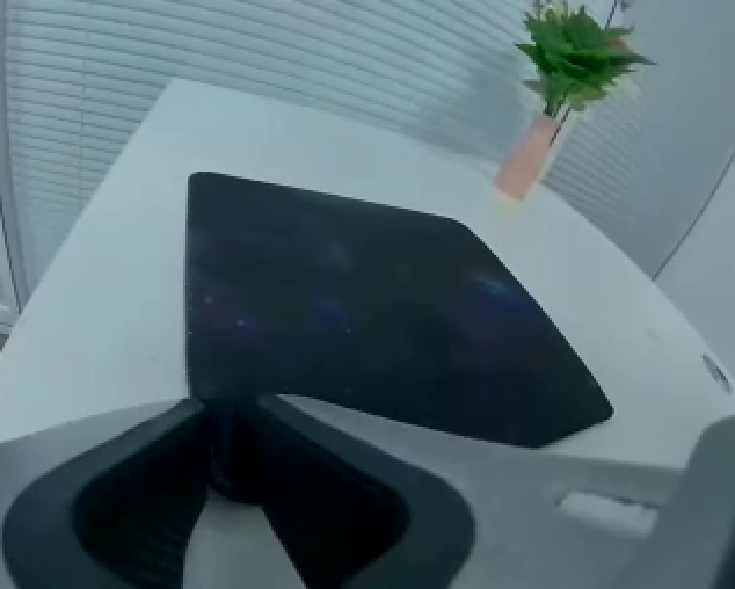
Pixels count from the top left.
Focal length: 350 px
Checking the mat at (388, 309) against the spot at (114, 49), the one with less depth is the mat at (388, 309).
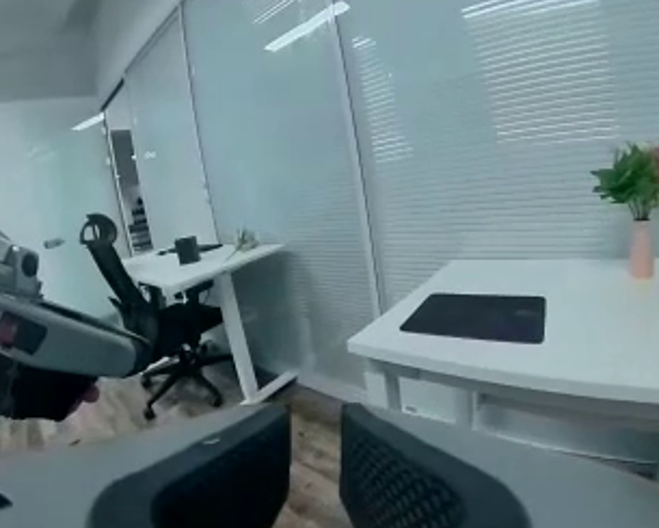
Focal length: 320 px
Checking the spot at (383, 219) against the spot at (48, 330), the one with less depth is the spot at (48, 330).
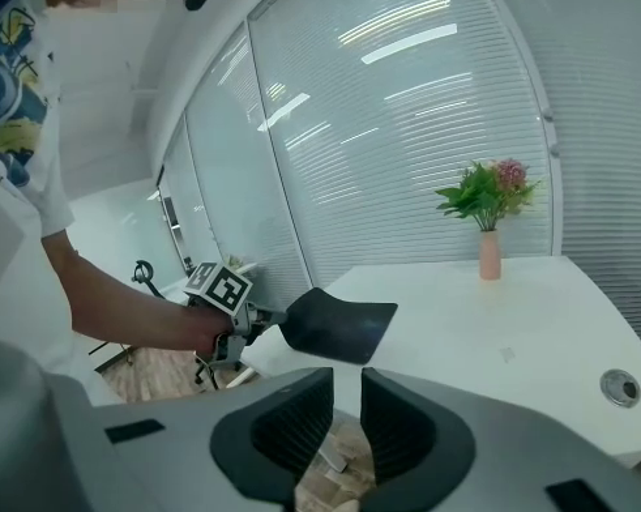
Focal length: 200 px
Checking the spot at (428, 213) against the mat at (340, 323), the one with less depth is the mat at (340, 323).
